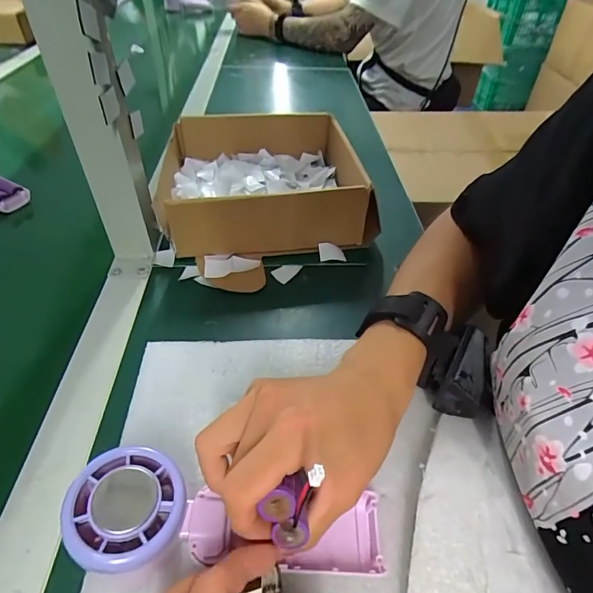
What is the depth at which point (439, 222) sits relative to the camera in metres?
0.37

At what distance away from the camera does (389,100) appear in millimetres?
1215

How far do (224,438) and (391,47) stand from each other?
1.28 meters

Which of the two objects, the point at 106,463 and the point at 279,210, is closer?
the point at 106,463

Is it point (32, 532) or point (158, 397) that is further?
point (158, 397)

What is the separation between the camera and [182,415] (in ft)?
0.97

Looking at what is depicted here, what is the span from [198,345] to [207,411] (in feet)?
0.19

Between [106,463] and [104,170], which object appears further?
[104,170]

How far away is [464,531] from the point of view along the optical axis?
227 millimetres

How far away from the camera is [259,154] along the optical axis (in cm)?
53.7

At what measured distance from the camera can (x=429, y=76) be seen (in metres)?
1.17

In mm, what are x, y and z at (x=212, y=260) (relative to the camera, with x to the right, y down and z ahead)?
(-85, -37, 416)

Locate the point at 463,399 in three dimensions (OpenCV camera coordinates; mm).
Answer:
(112, 69, 275)

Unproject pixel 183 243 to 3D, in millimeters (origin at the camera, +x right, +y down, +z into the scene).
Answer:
(-114, -53, 412)

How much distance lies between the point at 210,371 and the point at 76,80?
0.24 m

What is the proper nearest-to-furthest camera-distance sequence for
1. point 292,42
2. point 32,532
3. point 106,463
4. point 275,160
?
point 106,463, point 32,532, point 275,160, point 292,42

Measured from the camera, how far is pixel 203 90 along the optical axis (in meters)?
1.05

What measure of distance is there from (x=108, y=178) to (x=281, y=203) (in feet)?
0.53

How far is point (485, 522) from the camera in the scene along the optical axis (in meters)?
0.23

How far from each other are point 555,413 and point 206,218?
0.32 meters

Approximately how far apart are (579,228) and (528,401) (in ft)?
0.30

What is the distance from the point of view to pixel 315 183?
0.52 metres

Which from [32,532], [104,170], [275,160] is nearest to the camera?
[32,532]
